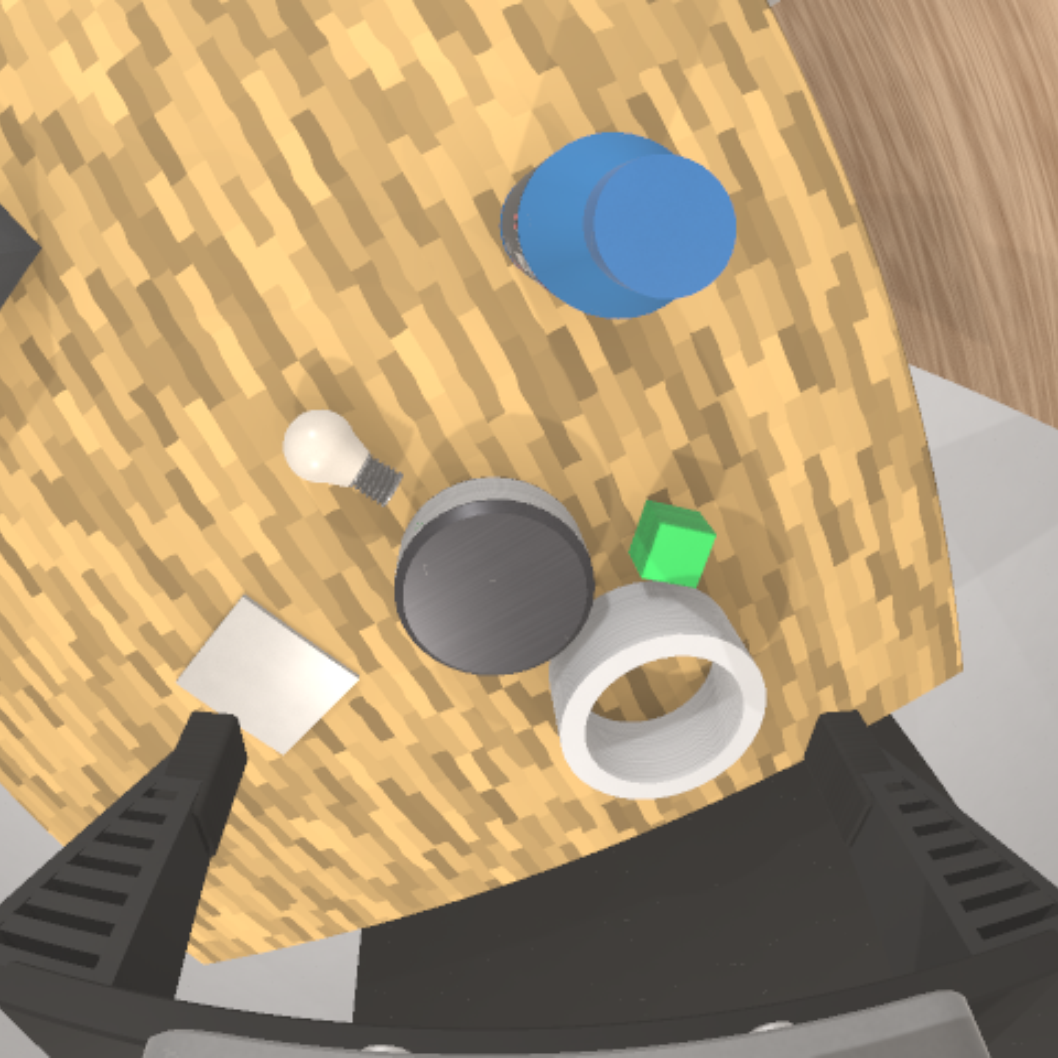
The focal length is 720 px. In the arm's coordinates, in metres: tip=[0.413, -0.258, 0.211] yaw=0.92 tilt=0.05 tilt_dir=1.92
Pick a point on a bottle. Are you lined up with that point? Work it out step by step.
Bottle: at (629, 225)
Where the gripper would land: (486, 405)
Gap right in the image ≈ 0.021 m
Gap up in the image ≈ 0.076 m
Image right, in the arm's axes = (cos(yaw), sin(yaw)) = (cos(0.92), sin(0.92)) = (0.606, 0.796)
Image up, in the arm's axes = (-sin(yaw), cos(yaw)) = (-0.796, 0.606)
Move = gap right × image right + gap up × image up = 0.021 × (0.606, 0.796) + 0.076 × (-0.796, 0.606) = (-0.048, 0.063) m
New position = tip + move = (0.413, -0.258) + (-0.048, 0.063) = (0.365, -0.195) m
Distance to move = √((-0.048)² + 0.063²) = 0.079 m
Lined up (within 0.02 m)? 0.079 ≥ 0.02, so no
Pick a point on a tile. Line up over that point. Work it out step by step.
Tile: at (265, 675)
Where the gripper would land: (486, 405)
Gap right in the image ≈ -0.110 m
Gap up in the image ≈ -0.136 m
Image right, in the arm's axes = (cos(yaw), sin(yaw)) = (cos(0.92), sin(0.92)) = (0.606, 0.796)
Image up, in the arm's axes = (-sin(yaw), cos(yaw)) = (-0.796, 0.606)
Move = gap right × image right + gap up × image up = -0.110 × (0.606, 0.796) + (-0.136) × (-0.796, 0.606) = (0.042, -0.170) m
New position = tip + move = (0.413, -0.258) + (0.042, -0.170) = (0.455, -0.428) m
Distance to move = √(0.042² + (-0.170)²) = 0.175 m
Lined up already (within 0.02 m)? 0.175 ≥ 0.02, so no
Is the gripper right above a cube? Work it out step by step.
Cube: at (671, 545)
Where the gripper would land: (486, 405)
Gap right in the image ≈ 0.079 m
Gap up in the image ≈ -0.052 m
Image right, in the arm's axes = (cos(yaw), sin(yaw)) = (cos(0.92), sin(0.92)) = (0.606, 0.796)
Image up, in the arm's axes = (-sin(yaw), cos(yaw)) = (-0.796, 0.606)
Move = gap right × image right + gap up × image up = 0.079 × (0.606, 0.796) + (-0.052) × (-0.796, 0.606) = (0.089, 0.031) m
New position = tip + move = (0.413, -0.258) + (0.089, 0.031) = (0.502, -0.227) m
Distance to move = √(0.089² + 0.031²) = 0.094 m
Lined up (within 0.02 m)? 0.094 ≥ 0.02, so no
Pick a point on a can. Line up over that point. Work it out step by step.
Can: at (492, 578)
Where the gripper would land: (486, 405)
Gap right in the image ≈ 0.003 m
Gap up in the image ≈ -0.063 m
Image right, in the arm's axes = (cos(yaw), sin(yaw)) = (cos(0.92), sin(0.92)) = (0.606, 0.796)
Image up, in the arm's axes = (-sin(yaw), cos(yaw)) = (-0.796, 0.606)
Move = gap right × image right + gap up × image up = 0.003 × (0.606, 0.796) + (-0.063) × (-0.796, 0.606) = (0.052, -0.036) m
New position = tip + move = (0.413, -0.258) + (0.052, -0.036) = (0.465, -0.294) m
Distance to move = √(0.052² + (-0.036)²) = 0.063 m
Lined up already (within 0.02 m)? 0.063 ≥ 0.02, so no
